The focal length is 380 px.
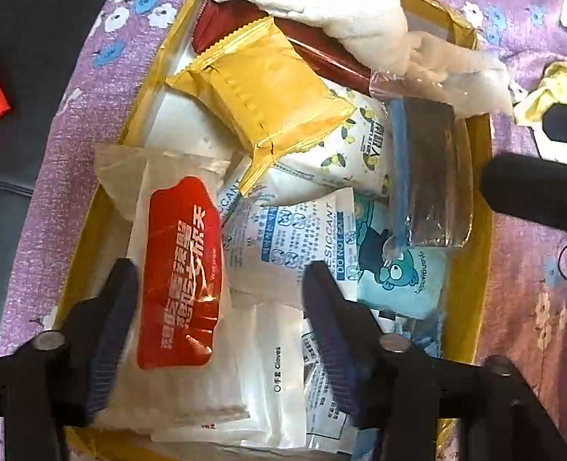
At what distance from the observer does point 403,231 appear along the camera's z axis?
0.597 feet

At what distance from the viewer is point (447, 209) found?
7.17 inches

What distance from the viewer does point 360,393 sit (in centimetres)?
7.6

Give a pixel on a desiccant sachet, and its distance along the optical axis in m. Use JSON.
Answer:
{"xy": [279, 244], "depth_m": 0.165}

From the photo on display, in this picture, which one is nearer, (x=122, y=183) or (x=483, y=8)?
(x=122, y=183)

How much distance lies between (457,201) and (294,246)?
0.297 feet

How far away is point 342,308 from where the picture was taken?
98 millimetres

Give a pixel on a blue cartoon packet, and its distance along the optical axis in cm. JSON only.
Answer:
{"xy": [397, 268], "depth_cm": 19.3}

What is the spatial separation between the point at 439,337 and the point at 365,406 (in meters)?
0.134

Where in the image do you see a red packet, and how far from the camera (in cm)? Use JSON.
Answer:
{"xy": [183, 268], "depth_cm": 14.2}

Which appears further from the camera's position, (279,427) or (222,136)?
(222,136)

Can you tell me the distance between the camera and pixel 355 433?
7.27 inches

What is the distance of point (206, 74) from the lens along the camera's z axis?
0.533ft

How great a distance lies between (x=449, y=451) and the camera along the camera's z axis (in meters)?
0.208

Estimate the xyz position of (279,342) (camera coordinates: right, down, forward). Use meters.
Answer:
(-0.001, 0.050, 0.168)

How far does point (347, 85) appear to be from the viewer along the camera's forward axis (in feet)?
0.671

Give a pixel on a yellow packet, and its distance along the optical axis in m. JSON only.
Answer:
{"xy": [267, 90], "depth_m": 0.158}

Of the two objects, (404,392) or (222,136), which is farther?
(222,136)

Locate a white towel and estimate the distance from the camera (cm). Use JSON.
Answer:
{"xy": [349, 14], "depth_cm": 16.7}

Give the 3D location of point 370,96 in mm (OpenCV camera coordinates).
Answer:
(51, -74, 204)

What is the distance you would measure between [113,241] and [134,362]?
5.9cm

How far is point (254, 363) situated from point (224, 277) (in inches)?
1.63
